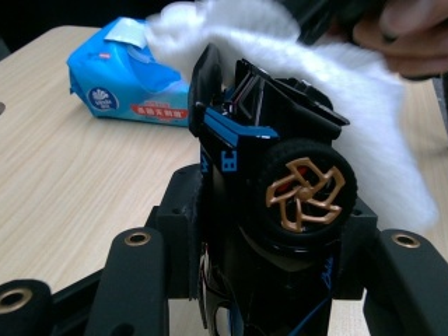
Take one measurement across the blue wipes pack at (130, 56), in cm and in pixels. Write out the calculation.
Real size ≈ 10.7 cm
Edges: (124, 118), (135, 20)
Size in the image = √((135 - 124)² + (118 - 20)²) = 99 px
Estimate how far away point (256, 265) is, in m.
0.08
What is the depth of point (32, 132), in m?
0.34
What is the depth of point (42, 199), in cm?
26.9
